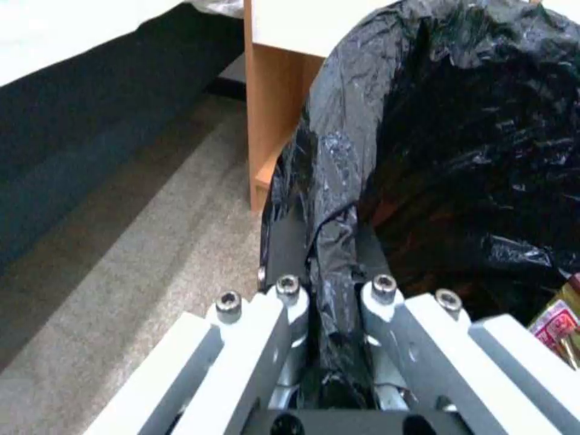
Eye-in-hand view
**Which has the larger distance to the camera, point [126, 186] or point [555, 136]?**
point [126, 186]

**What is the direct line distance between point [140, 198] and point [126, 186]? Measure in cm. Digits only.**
5.4

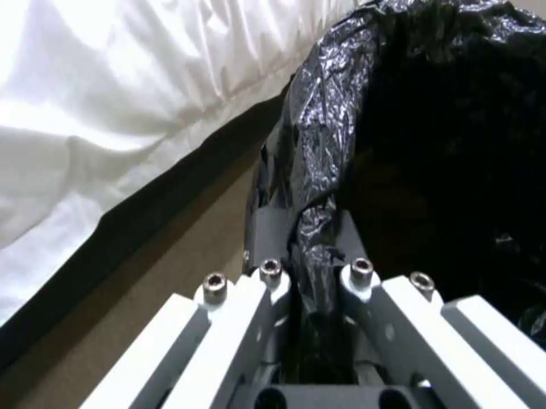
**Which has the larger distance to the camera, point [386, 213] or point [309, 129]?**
point [386, 213]

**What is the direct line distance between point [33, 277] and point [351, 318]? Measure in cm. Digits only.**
27.6

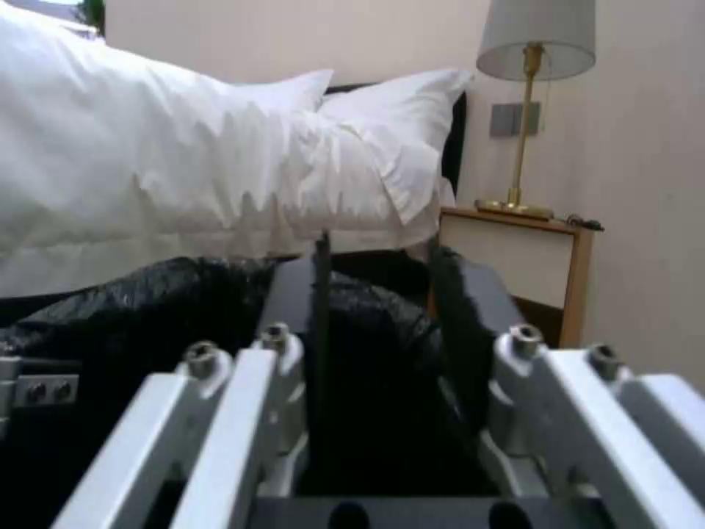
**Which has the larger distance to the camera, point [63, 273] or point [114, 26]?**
point [114, 26]

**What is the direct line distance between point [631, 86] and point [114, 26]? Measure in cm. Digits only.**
267.4

